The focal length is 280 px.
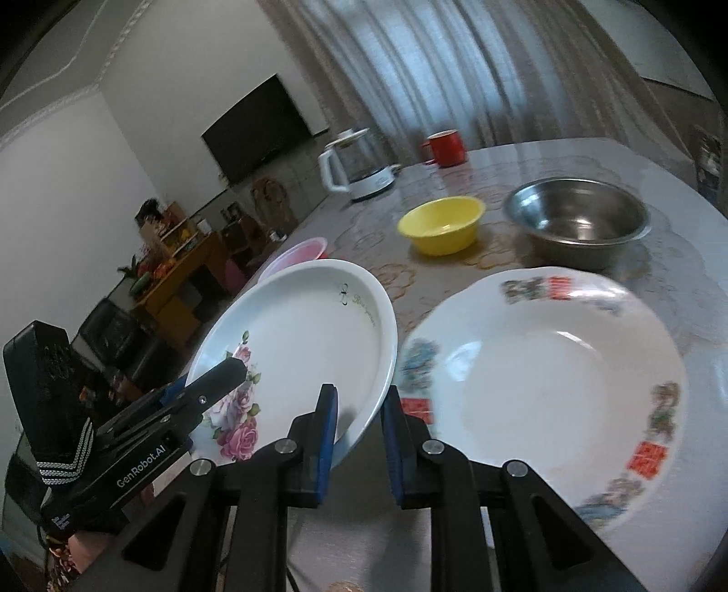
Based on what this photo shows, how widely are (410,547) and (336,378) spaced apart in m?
0.120

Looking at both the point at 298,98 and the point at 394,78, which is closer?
the point at 394,78

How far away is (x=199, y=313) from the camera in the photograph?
2.788m

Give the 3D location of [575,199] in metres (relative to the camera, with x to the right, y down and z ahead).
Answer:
(0.273, -0.149, 0.248)

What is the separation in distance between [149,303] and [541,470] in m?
2.796

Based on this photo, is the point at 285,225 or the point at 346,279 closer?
the point at 346,279

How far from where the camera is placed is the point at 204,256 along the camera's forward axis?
2.585 m

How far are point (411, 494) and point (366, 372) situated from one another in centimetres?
8.1

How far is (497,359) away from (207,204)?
309.6 centimetres

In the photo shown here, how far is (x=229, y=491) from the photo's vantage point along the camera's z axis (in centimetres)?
6.5

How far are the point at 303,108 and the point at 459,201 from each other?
1.938m

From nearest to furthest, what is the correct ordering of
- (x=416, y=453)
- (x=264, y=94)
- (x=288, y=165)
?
(x=416, y=453), (x=264, y=94), (x=288, y=165)

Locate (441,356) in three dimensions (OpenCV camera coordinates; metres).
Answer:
(0.058, 0.027, 0.188)

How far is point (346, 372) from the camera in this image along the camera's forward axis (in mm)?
152

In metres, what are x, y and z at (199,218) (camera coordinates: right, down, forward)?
(-1.769, -1.112, 2.635)

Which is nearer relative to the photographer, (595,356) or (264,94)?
(595,356)

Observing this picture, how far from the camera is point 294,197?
7.256 ft

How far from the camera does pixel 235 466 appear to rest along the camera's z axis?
74mm

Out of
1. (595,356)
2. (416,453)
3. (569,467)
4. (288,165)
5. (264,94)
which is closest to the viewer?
(416,453)

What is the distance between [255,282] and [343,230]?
21.6cm

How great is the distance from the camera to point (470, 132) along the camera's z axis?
1382 millimetres

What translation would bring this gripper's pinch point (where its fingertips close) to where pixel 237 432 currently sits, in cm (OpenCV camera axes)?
(-7.7, 3.6, 2.6)

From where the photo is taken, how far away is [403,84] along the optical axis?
4.191ft

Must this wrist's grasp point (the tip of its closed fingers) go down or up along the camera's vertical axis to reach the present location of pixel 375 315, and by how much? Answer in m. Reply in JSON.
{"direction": "up", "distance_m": 0.038}

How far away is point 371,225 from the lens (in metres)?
0.521

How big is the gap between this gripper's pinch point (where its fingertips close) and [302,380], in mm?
52

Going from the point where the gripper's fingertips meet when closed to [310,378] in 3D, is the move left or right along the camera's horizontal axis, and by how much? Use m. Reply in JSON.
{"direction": "left", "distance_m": 0.029}
